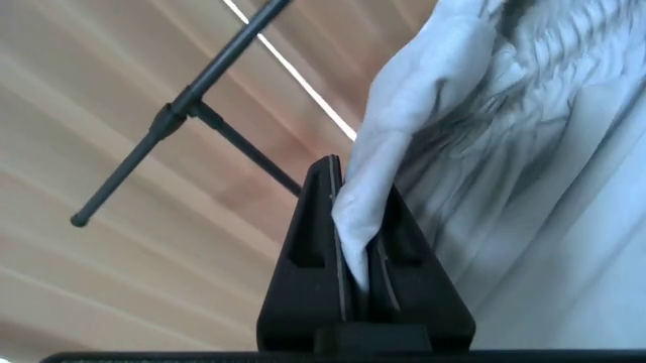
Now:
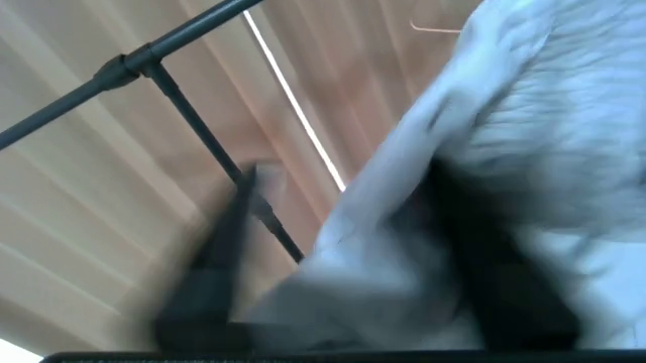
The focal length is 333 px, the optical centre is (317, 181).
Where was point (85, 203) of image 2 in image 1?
[162, 252]
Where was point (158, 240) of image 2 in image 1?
[233, 271]
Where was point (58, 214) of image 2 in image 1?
[142, 268]
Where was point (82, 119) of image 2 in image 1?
[142, 177]
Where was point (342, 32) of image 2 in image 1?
[354, 25]
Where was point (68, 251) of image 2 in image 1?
[158, 300]
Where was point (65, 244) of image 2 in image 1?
[154, 294]
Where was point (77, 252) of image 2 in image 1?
[165, 299]
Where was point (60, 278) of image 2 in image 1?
[157, 327]
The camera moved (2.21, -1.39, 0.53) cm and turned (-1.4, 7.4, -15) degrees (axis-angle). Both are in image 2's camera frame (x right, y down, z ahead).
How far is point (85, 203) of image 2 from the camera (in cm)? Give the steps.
In image 1: (162, 252)
Lens distortion: small
Without the rotation = (162, 252) rotated by (1.4, -7.4, 15) degrees = (94, 197)
Disparity in x = 94 - 85 = 9 px, too small to triangulate
Depth by eye ≈ 91.0 cm
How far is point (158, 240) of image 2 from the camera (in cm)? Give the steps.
In image 1: (233, 271)
Lens distortion: small
Without the rotation = (233, 271) rotated by (1.4, -7.4, 15) degrees = (166, 235)
Disparity in x = 166 - 158 = 8 px, too small to triangulate
Depth by eye ≈ 101.9 cm
